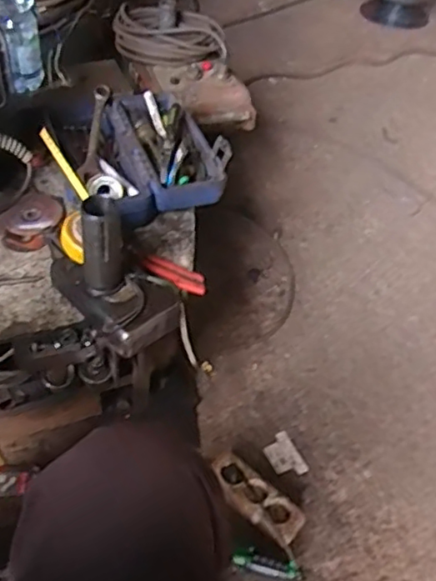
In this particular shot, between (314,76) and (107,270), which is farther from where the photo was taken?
(314,76)

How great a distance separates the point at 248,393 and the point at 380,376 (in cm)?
24.9

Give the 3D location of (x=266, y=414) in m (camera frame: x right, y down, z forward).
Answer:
(0.083, 0.212, 1.086)

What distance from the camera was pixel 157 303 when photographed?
77.7 centimetres

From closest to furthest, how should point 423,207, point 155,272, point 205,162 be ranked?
point 155,272
point 205,162
point 423,207

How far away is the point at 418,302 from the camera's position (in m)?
1.271

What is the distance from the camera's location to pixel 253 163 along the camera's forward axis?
4.958ft

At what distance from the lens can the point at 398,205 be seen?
57.35 inches

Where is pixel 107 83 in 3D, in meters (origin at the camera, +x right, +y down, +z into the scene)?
(-0.197, -0.369, 1.062)

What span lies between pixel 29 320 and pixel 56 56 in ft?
1.569

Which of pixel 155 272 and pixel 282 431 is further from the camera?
pixel 282 431

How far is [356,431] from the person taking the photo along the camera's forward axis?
1.078m

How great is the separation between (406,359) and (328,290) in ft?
0.662

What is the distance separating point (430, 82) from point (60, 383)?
1489mm

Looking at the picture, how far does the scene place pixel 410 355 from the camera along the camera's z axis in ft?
3.894

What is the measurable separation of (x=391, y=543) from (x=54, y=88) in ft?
2.955

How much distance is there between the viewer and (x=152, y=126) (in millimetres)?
990

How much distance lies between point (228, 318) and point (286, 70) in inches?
38.35

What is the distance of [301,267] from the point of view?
51.22 inches

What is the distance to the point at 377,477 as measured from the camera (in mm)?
1031

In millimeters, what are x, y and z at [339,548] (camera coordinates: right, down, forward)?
(180, 380, 952)

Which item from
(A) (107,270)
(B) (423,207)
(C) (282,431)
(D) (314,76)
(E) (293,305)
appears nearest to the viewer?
(A) (107,270)
